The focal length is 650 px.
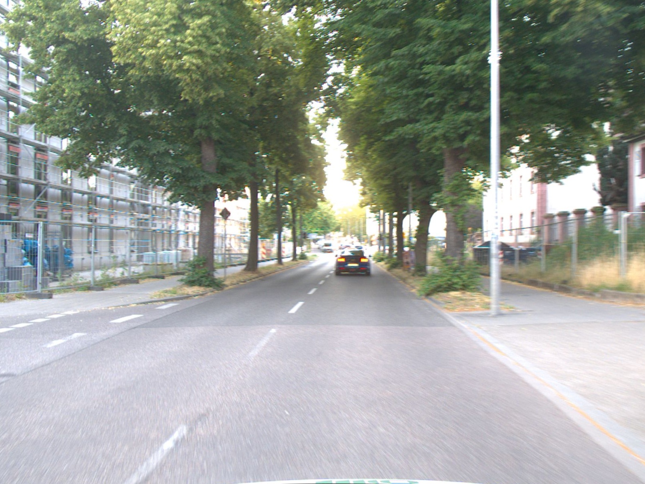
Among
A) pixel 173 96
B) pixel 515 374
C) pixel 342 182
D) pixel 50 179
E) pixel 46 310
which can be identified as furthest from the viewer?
pixel 342 182

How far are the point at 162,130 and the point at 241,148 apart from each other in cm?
335

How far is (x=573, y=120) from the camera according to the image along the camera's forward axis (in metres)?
19.8

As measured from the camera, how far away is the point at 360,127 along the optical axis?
3487 centimetres

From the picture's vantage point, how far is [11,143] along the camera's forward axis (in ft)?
113

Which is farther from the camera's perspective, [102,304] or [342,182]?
[342,182]

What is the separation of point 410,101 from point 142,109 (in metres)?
9.23

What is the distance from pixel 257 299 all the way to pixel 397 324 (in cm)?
728

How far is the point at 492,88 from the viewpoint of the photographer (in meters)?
16.8

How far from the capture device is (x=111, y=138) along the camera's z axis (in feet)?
76.1

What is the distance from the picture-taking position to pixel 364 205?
260 ft

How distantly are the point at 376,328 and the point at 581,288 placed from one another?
901cm

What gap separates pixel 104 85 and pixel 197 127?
3.80 metres

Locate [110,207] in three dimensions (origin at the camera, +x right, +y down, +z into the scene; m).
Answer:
(-14.96, -2.30, 46.12)

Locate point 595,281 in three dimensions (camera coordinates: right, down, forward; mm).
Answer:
(7421, 1015, 17564)

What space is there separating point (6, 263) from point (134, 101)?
714cm

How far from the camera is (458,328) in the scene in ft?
38.5

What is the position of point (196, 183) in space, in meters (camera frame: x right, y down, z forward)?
(-4.46, -1.97, 23.00)

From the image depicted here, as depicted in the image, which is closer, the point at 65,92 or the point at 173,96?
the point at 65,92

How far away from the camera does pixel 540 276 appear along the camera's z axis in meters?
22.8

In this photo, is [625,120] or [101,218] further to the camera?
[101,218]

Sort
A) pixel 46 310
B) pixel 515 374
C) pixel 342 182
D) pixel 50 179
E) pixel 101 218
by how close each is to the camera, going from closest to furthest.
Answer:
pixel 515 374 → pixel 46 310 → pixel 50 179 → pixel 101 218 → pixel 342 182

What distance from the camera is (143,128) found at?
2289 cm
